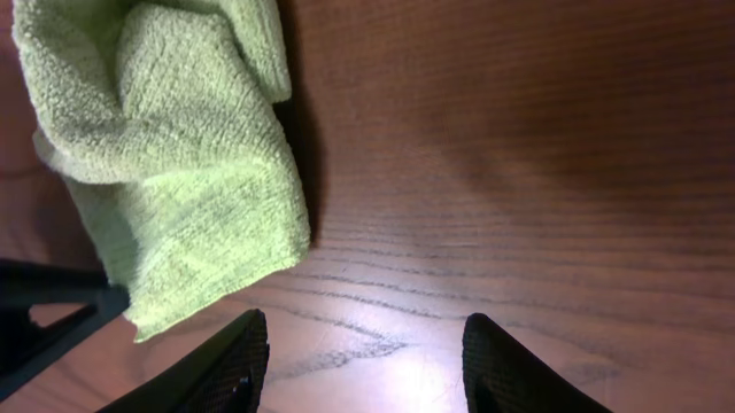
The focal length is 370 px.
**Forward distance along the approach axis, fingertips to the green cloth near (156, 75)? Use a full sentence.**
The green cloth near (156, 75) lies ahead of the gripper tips, along the gripper axis, by 117 mm.

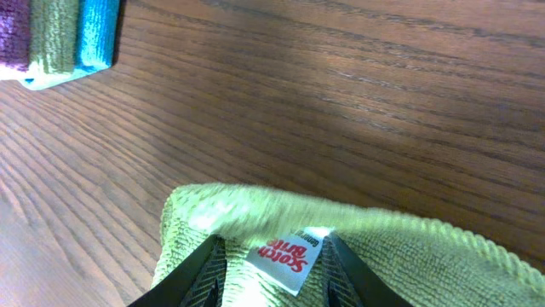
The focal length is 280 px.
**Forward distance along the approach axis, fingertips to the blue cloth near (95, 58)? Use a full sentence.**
The blue cloth near (95, 58) lies ahead of the gripper tips, along the gripper axis, by 120 mm.

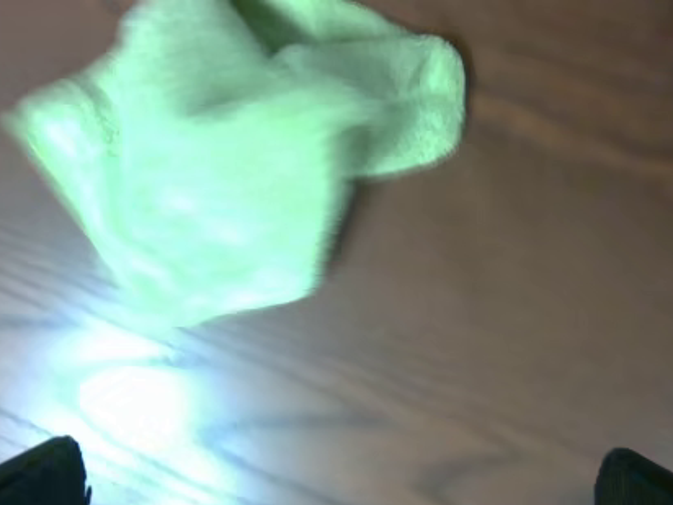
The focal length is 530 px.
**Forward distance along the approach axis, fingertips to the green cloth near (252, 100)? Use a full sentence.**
The green cloth near (252, 100) lies ahead of the gripper tips, along the gripper axis, by 217 mm.

